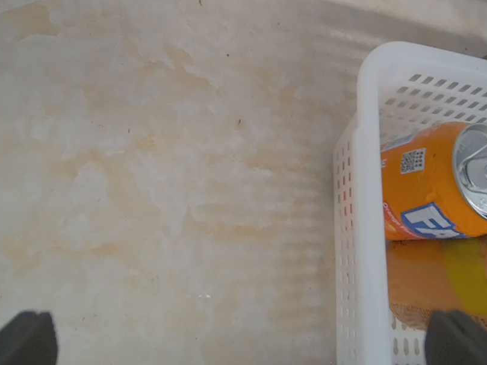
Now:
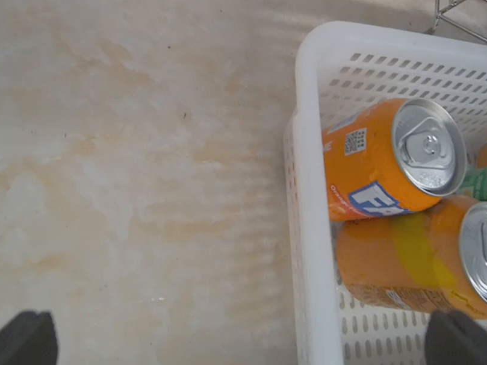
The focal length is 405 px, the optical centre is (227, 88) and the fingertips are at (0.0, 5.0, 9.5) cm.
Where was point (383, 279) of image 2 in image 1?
[428, 302]
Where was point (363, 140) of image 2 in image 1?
[422, 160]
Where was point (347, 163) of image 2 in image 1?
[402, 182]
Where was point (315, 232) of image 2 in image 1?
[370, 246]
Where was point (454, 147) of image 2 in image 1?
out of view
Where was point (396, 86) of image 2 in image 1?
[452, 110]
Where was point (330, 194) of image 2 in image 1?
[385, 211]
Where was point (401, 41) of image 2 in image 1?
[462, 66]
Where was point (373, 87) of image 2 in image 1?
[429, 109]
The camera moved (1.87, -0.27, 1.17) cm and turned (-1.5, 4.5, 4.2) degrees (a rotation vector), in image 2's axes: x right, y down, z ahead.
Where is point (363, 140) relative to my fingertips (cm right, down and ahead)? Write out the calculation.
Match in image 1: (422, 160)
Lens distortion: small
With the camera's turn undone = (422, 160) rotated by (1.5, -4.5, -4.2) degrees = (388, 134)
Shift in x = 388 - 363 = 25 px
Pixels from centre = 388 - 227 = 161 px
Depth = (focal length × move right - pixels from centre × move ahead) / shift = (405 × 1.87 - 161 × 1.17) / 25 = (757.35 - 188.37) / 25 = 568.98 / 25 = 22.8 cm
Right of the camera ≈ 7.7 cm
Down from the camera ≈ 2.7 cm
Offset = (right, down, depth) - fingertips = (7.7, 2.7, 22.8) - (0.0, 5.0, 9.5) = (7.7, -2.3, 13.3) cm
Would the fingertips close on that exact spot? no
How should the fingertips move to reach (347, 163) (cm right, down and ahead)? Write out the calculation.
Match in image 1: (402, 182)
Lens distortion: small
With the camera's turn undone = (402, 182) rotated by (1.5, -4.5, -4.2) degrees = (370, 157)
Shift in x = 370 - 347 = 23 px
Pixels from centre = 370 - 227 = 143 px
Depth = (focal length × move right - pixels from centre × move ahead) / shift = (405 × 1.87 - 143 × 1.17) / 23 = (757.35 - 167.31) / 23 = 590.04 / 23 = 25.7 cm
Right of the camera ≈ 7.6 cm
Down from the camera ≈ 4.4 cm
Offset = (right, down, depth) - fingertips = (7.6, 4.4, 25.7) - (0.0, 5.0, 9.5) = (7.6, -0.6, 16.2) cm
Would the fingertips close on that exact spot? no
